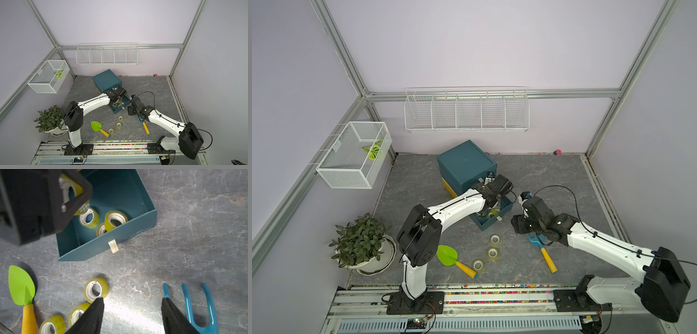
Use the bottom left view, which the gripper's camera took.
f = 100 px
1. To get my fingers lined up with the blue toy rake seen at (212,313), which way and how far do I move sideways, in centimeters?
right: 12.1 centimeters
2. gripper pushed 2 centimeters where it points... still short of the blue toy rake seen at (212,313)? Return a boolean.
true
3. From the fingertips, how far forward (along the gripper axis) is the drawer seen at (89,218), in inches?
7.3 inches
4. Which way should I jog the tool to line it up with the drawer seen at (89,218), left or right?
left
